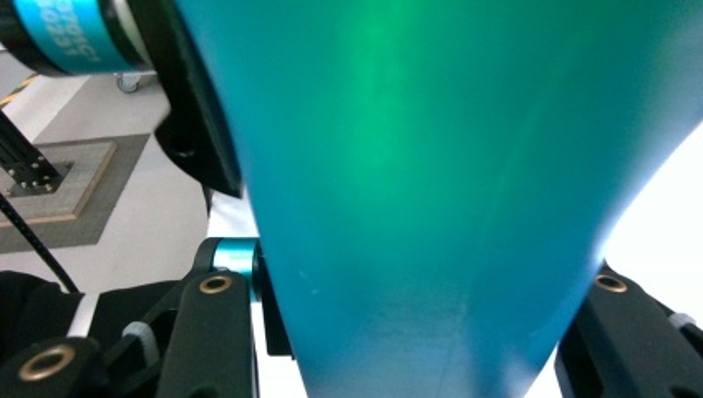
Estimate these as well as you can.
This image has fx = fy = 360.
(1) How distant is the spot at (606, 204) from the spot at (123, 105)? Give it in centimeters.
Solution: Estimated: 250.6 centimeters.
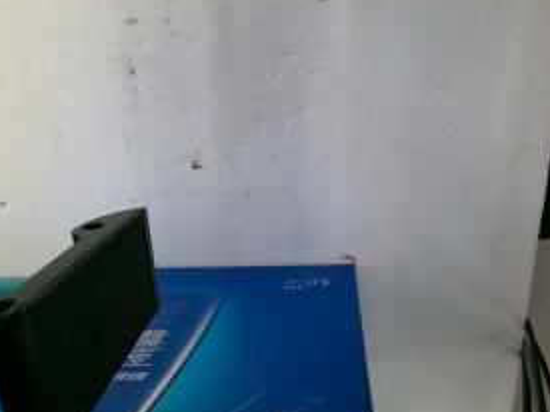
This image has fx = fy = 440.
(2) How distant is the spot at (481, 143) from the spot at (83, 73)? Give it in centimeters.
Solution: Estimated: 27.8 centimeters.
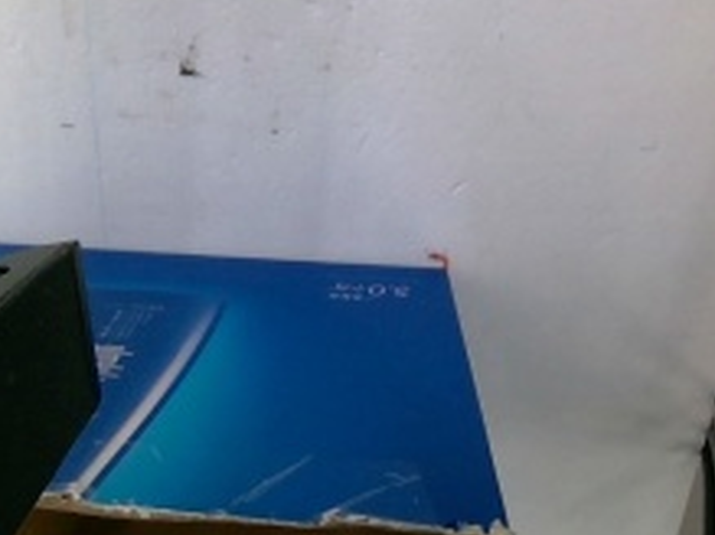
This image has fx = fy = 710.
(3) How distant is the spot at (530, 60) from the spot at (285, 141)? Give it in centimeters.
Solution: Estimated: 10.6 centimeters.
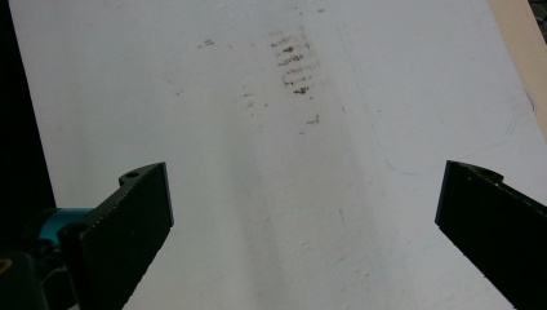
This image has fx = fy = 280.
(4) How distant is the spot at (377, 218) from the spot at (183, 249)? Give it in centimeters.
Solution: Estimated: 18.7 centimeters.
